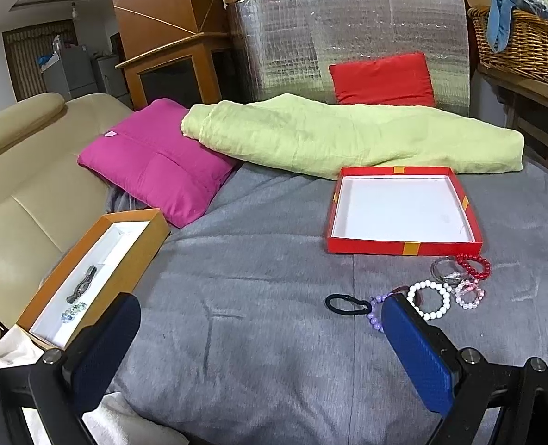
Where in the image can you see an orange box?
(140, 229)

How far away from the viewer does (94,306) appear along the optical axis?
380 mm

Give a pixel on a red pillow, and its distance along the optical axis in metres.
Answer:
(382, 78), 0.957 metres

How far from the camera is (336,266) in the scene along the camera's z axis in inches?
17.21

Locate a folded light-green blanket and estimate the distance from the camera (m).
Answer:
(343, 138), 0.644 m

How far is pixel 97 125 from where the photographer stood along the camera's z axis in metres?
0.833

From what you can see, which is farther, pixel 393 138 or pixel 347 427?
pixel 393 138

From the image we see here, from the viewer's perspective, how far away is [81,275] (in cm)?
50.1

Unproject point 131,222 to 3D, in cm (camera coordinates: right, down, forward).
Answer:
(-33.1, 0.1, 60.2)

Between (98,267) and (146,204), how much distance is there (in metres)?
0.189

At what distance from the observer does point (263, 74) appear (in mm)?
1130

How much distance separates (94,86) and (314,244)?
4.500 meters

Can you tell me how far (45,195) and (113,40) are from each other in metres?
4.765

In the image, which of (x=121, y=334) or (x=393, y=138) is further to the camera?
(x=393, y=138)

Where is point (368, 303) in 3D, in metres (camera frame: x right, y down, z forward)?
(0.129, 0.110, 0.363)

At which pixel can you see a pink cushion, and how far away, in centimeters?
(157, 168), 62.4 centimeters

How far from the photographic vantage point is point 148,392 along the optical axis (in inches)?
12.89

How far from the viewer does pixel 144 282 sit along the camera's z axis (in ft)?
1.592

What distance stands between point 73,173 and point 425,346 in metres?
0.837

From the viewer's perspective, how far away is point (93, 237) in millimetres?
570

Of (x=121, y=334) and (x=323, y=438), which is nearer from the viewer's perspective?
(x=121, y=334)

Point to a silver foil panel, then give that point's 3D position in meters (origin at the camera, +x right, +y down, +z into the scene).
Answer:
[352,26], at (0.330, -0.787, 0.919)
